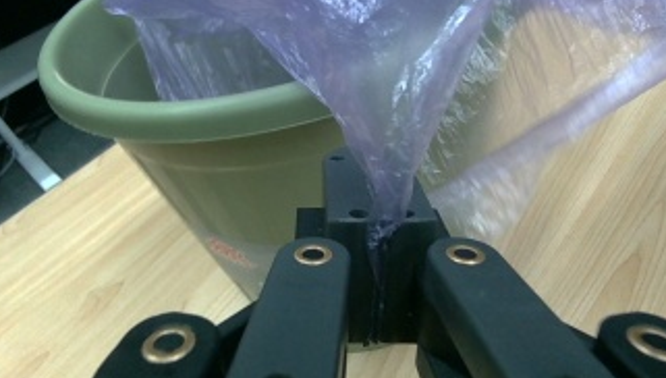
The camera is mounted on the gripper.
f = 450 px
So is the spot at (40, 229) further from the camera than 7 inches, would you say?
yes
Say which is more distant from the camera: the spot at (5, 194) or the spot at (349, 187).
the spot at (5, 194)
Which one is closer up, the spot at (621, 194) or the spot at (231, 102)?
the spot at (231, 102)
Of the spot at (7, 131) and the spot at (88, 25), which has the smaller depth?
the spot at (88, 25)
